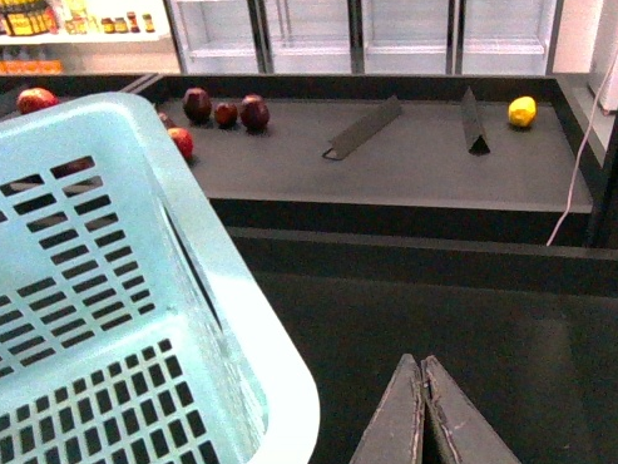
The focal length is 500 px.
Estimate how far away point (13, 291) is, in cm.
32.7
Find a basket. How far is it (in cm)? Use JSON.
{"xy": [147, 400], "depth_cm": 38.3}
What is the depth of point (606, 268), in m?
0.722
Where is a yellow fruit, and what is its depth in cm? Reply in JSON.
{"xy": [523, 108], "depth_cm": 123.7}
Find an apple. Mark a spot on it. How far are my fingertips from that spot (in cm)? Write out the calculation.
Where the fingertips would meet: at (416, 374), depth ≈ 10.0 cm
Apple: at (33, 99), depth ≈ 133.6 cm
Ahead = object depth − fingertip depth = 133.6 − 10.0 = 123.6 cm
Right of the fingertips ≈ -93.8 cm
Down from the fingertips ≈ -46.1 cm
Total distance = √(ahead² + right² + down²) = √(123.6² + (-93.8)² + (-46.1)²) = 161.9 cm
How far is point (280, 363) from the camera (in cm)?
17.1
